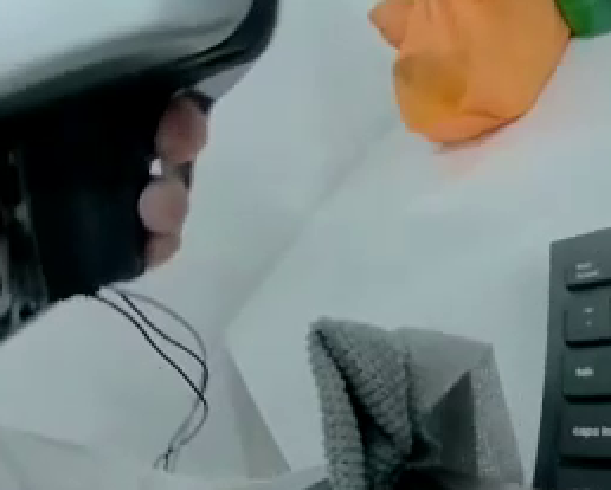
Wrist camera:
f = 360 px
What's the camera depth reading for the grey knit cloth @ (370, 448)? 3.3 inches.
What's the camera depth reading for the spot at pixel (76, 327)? 19.5 inches.
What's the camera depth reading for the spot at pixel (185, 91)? 3.6 inches.
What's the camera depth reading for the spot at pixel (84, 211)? 4.1 inches.
